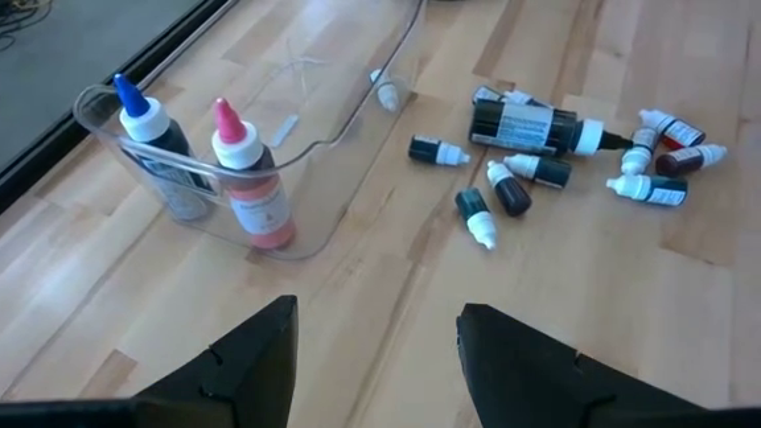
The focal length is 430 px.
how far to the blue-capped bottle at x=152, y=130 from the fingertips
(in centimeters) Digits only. 22.6
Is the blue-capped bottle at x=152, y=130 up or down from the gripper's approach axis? up
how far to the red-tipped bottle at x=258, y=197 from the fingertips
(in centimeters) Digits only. 17.8
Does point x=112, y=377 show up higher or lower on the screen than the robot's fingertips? lower
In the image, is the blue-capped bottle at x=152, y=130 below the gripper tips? no
